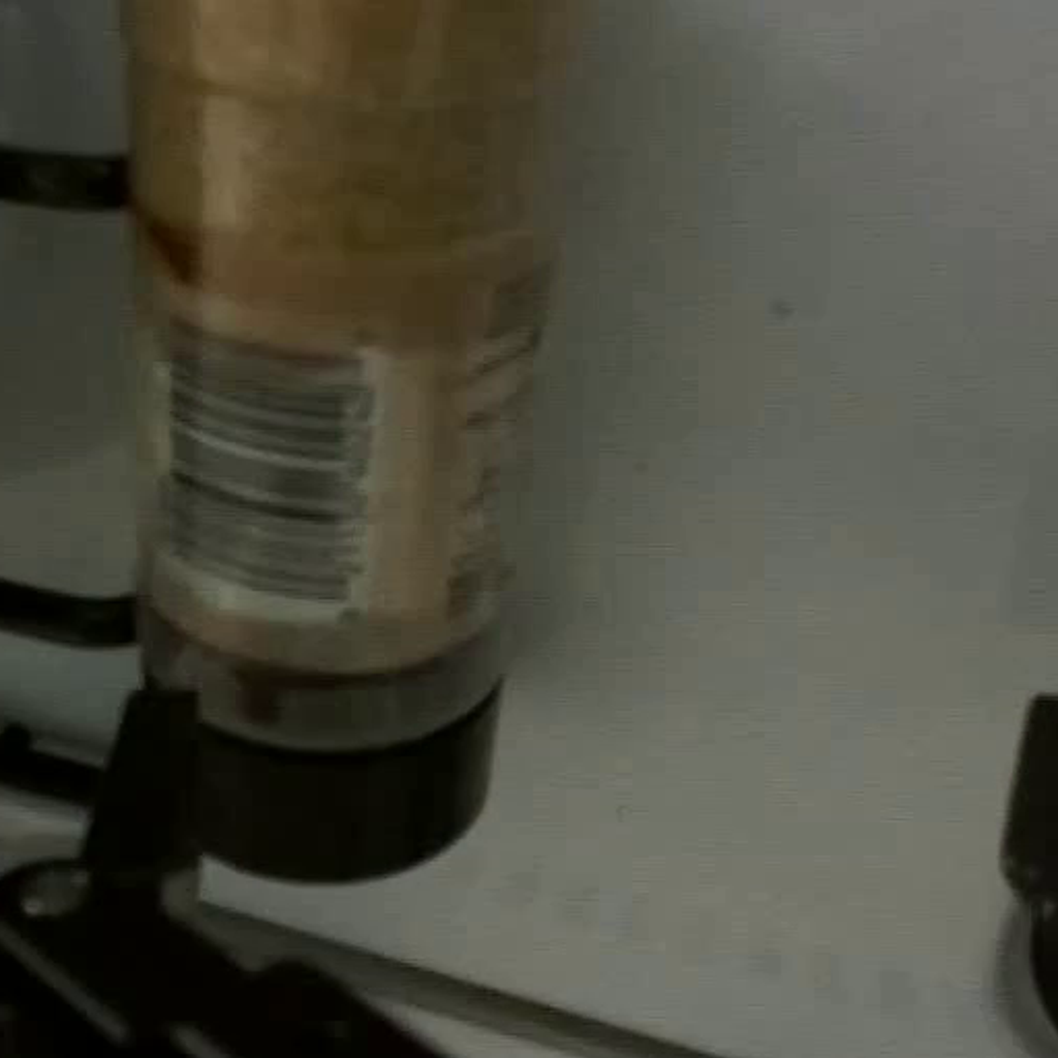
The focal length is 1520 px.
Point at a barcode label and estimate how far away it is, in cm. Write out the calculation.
Pixel: (269, 412)
Opposite edges: (163, 468), (367, 478)
Span in pixels = √((367 − 163)² + (478 − 468)²) = 204 px
Actual span ≈ 2.3 cm
Distance = focal length × actual span ÷ span in pixels = 1520 × 2.3 ÷ 204 = 17.1 cm
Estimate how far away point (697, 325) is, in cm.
18.1
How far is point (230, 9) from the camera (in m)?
0.135
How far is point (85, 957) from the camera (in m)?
0.108
